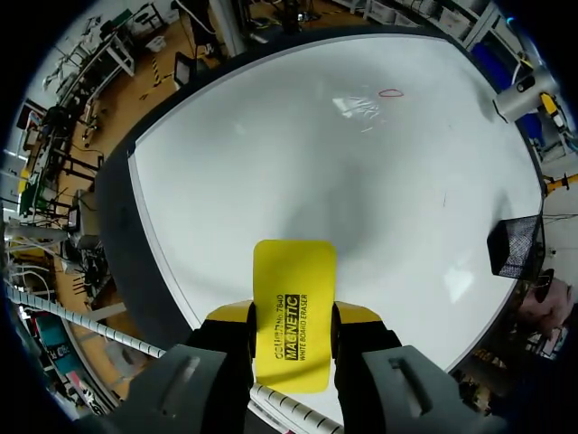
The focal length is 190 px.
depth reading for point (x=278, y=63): 8.2 inches
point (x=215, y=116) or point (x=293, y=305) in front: point (x=293, y=305)
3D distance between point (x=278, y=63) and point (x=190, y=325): 14.7 inches
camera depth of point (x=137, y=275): 7.5 inches
